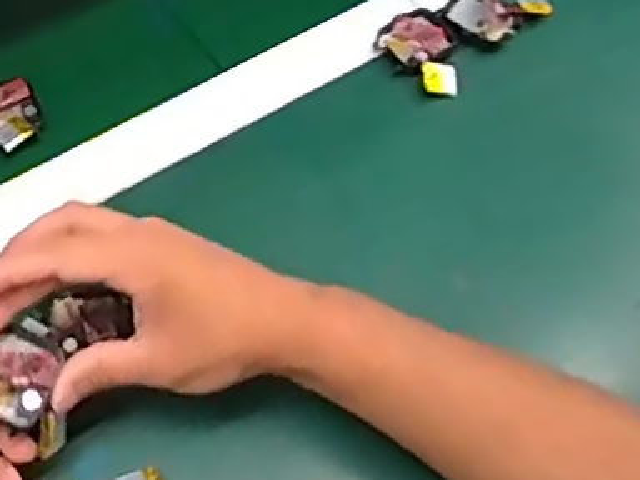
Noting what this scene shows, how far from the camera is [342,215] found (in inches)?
23.60

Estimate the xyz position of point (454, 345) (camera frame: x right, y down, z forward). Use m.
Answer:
(0.058, 0.046, 0.463)

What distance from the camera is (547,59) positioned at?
2.041ft

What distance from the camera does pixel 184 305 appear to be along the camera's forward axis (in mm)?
431

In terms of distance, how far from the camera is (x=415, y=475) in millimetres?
497

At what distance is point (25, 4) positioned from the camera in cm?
83.9

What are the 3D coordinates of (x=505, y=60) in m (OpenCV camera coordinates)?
(0.112, -0.110, 0.615)

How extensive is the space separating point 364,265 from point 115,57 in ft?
0.649

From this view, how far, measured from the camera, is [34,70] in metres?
0.580

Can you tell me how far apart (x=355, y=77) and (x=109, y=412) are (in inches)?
9.99

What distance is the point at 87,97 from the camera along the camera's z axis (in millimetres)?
587

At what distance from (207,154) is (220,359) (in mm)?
190

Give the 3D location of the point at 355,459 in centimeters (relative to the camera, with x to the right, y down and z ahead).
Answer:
(1.5, 10.4, 49.8)

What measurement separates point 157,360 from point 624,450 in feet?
0.645

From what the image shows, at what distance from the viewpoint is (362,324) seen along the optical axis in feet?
1.504

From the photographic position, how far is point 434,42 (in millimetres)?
604

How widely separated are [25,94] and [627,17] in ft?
1.246
